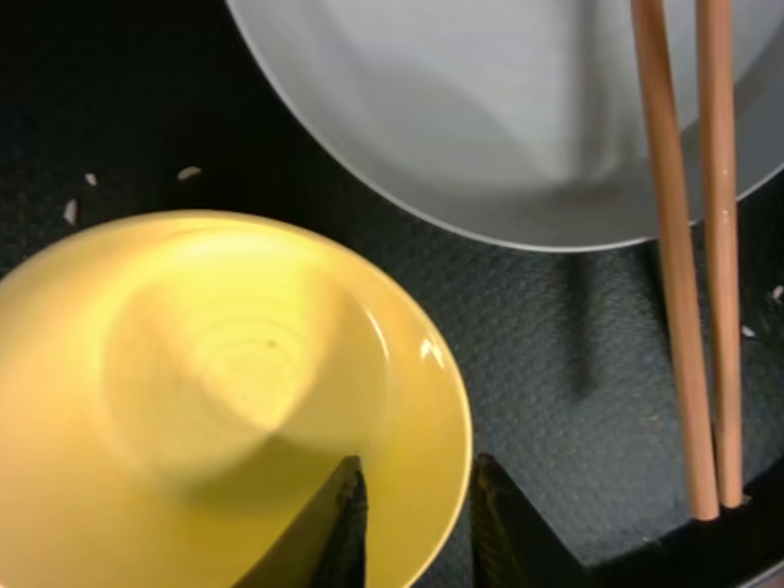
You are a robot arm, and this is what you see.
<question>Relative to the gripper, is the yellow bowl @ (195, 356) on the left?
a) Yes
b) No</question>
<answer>a</answer>
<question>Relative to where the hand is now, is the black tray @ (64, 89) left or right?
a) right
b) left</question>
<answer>b</answer>
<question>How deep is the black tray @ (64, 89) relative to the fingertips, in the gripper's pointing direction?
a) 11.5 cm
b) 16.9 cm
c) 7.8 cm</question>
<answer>c</answer>
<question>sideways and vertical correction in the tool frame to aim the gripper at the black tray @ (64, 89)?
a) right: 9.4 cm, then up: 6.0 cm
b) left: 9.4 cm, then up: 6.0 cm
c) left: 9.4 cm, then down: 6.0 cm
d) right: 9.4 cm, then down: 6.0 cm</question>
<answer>b</answer>
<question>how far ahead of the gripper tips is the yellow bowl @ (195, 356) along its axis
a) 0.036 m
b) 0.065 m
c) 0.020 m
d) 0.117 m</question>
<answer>b</answer>
